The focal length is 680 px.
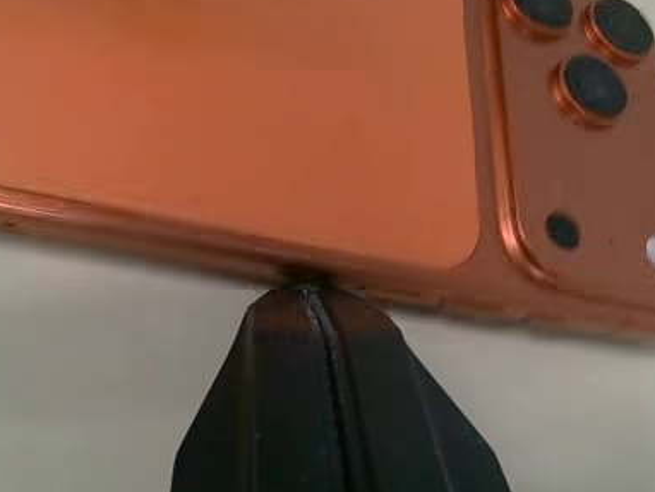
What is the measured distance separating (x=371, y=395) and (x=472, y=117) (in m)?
0.07

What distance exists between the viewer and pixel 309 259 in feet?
0.30

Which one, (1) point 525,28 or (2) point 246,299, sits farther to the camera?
(1) point 525,28

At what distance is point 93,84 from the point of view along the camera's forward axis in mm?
91

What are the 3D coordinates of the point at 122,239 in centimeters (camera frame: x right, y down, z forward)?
(-2.7, -0.1, 8.7)

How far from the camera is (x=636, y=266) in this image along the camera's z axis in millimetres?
117

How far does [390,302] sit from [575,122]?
4.9 centimetres

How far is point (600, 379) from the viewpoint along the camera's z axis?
11.7 cm

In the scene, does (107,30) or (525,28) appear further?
(525,28)

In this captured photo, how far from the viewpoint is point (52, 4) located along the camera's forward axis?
0.09 m

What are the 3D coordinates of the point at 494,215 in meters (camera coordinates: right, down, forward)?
(0.026, -0.005, 0.109)

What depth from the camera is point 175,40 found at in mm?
98

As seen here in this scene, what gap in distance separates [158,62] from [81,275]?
3.2 cm

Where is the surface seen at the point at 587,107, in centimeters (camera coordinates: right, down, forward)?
(4.4, -2.4, 12.2)

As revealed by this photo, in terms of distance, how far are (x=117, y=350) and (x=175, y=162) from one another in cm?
2.7

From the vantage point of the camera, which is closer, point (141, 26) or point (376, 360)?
point (376, 360)

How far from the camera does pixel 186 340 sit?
91 millimetres

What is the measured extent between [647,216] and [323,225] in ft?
0.20

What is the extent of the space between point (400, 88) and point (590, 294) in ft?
0.14

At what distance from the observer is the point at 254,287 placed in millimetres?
96

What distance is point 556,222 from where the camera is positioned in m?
0.11
